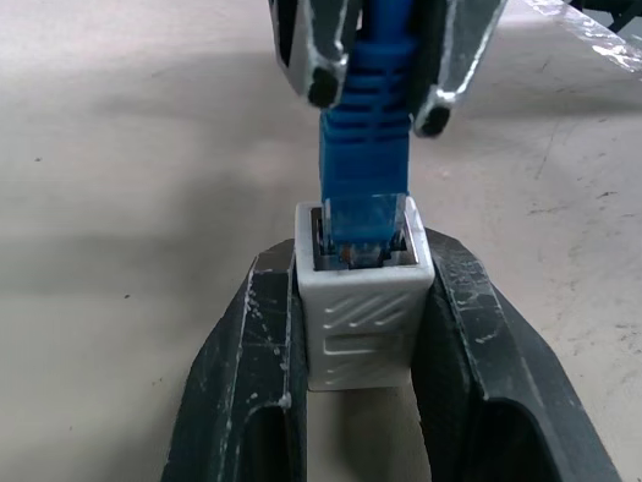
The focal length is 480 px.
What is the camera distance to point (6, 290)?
3.77 inches

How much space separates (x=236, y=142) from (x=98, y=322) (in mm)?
64

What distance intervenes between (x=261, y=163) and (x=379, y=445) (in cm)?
7.7

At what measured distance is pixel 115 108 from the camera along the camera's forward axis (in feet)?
0.473

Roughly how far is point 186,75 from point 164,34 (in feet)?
0.115

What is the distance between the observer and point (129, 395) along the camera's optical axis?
0.270ft

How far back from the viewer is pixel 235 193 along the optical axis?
4.68 inches

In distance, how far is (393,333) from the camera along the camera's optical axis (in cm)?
7.9

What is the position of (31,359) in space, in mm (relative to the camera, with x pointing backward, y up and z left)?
(-87, -22, 53)

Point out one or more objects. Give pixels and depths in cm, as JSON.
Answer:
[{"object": "tiny white plastic coupler block", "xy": [362, 301], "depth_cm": 7.5}]

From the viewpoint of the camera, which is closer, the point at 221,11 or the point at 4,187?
the point at 4,187

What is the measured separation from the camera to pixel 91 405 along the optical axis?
0.081m

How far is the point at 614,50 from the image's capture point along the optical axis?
7.80 inches

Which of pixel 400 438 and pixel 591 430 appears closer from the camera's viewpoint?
pixel 591 430

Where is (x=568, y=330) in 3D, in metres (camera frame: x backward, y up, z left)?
(-0.094, -0.017, -0.047)

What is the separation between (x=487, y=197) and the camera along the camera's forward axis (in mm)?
122

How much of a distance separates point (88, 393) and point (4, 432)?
1.4 centimetres

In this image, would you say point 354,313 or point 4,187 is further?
point 4,187
